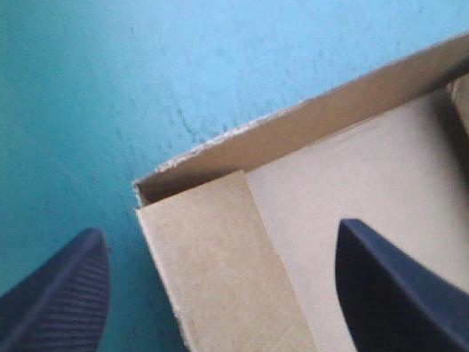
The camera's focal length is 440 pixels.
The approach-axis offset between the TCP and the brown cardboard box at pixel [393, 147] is twenty centimetres.
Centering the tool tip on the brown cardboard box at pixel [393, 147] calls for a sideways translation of thirteen centimetres to the right.
